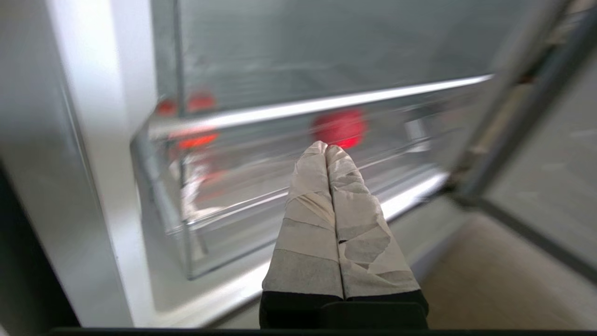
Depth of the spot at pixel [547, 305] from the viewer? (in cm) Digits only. 143.9
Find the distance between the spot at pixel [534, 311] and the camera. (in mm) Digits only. 1400
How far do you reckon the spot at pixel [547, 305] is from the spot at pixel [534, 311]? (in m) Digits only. 0.099
